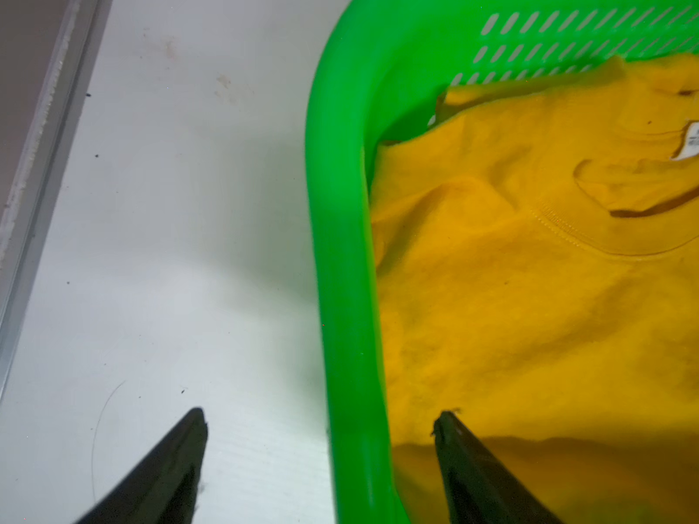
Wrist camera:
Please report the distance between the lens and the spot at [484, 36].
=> Roughly 4.4 in
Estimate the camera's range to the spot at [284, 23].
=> Roughly 6.8 in
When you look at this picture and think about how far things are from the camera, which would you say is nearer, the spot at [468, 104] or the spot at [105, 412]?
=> The spot at [468, 104]
